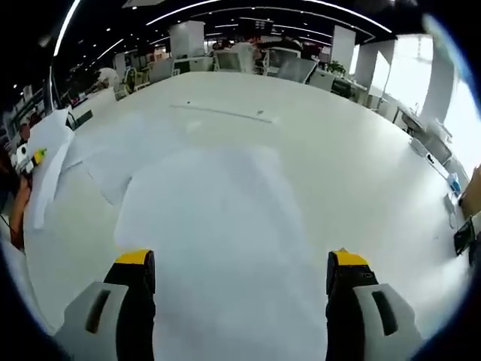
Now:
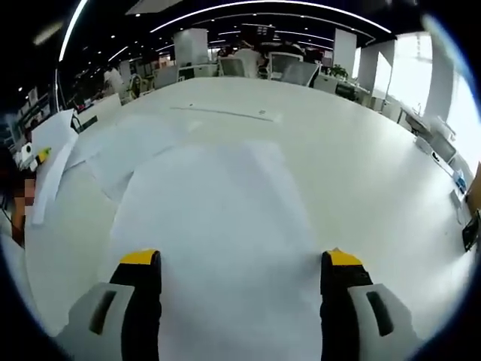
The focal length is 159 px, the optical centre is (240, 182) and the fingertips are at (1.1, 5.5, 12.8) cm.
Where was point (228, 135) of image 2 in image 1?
[227, 138]
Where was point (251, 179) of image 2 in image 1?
[249, 184]
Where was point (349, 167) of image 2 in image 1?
[345, 171]
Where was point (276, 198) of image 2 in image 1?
[274, 203]
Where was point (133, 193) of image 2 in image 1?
[133, 198]
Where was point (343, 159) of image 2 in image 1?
[338, 163]
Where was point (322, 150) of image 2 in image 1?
[318, 154]
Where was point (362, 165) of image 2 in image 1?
[357, 170]
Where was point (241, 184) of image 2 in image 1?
[240, 189]
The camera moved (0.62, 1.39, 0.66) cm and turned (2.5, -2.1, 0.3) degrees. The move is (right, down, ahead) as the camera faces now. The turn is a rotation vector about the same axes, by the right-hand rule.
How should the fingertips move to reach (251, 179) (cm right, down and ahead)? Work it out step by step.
Same point in image 1: (249, 184)
Lens distortion: small
Corrected for the turn = (249, 184) rotated by (-2.5, 2.1, -0.3) degrees = (255, 191)
Shift in y = 191 − 179 = 12 px
Pixels from centre = 191 − 182 = 9 px
Depth = (focal length × move down − pixels from centre × move ahead) / shift = (159 × 1.39 − 9 × 0.66) / 12 = (221.01 − 5.94) / 12 = 215.07 / 12 = 17.9 cm
Right of the camera = (x − centre x) × depth / focal length = (251 − 240) × 17.9 / 159 = 1.2 cm
Down from the camera = (y − centre y) × depth / focal length = (179 − 182) × 17.9 / 159 = -0.3 cm
From the fingertips = (right, down, depth) − fingertips = (1.2, -0.3, 17.9) − (1.1, 5.5, 12.8) = (0.1, -5.8, 5.1) cm
Between the fingers? no
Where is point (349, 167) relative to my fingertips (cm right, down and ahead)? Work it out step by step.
Same point in image 1: (345, 171)
Lens distortion: too large to triangulate
Estimated depth ≈ 19.7 cm
Right of the camera ≈ 16.4 cm
Down from the camera ≈ -2.3 cm
From the fingertips = (right, down, depth) − fingertips = (16.4, -2.3, 19.7) − (1.1, 5.5, 12.8) = (15.3, -7.8, 6.9) cm
Between the fingers? no
